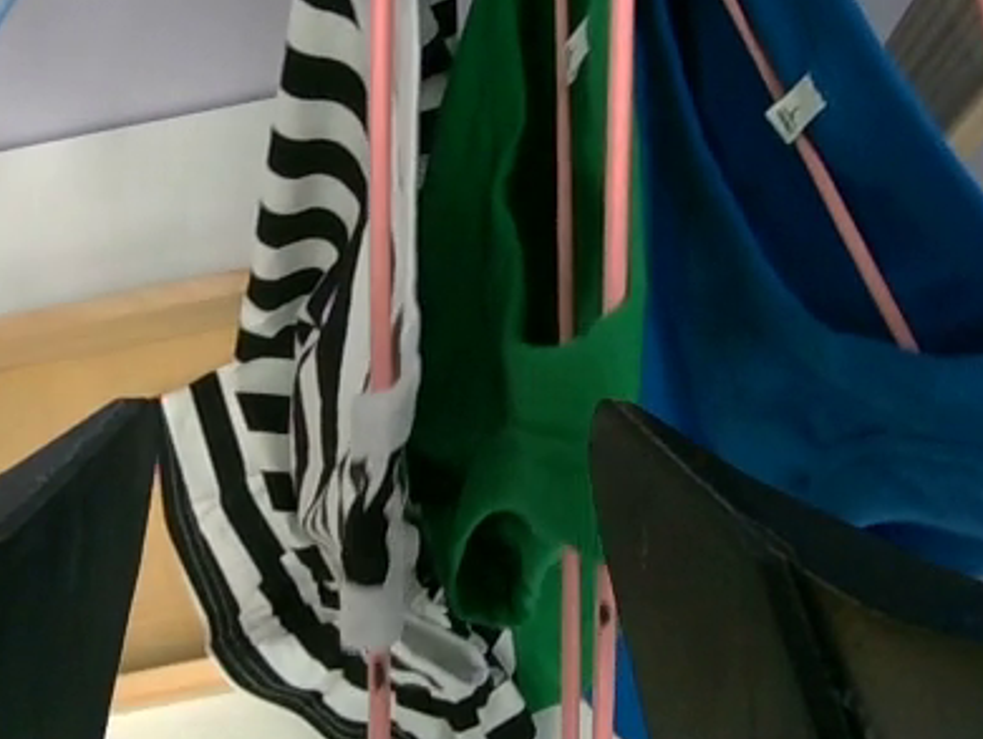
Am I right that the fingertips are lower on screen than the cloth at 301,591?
no
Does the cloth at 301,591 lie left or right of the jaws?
left
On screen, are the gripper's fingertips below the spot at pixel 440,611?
no
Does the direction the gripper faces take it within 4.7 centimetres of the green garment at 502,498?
no
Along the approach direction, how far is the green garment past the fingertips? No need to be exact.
around 5 centimetres
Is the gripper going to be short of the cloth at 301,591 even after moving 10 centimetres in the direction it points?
yes
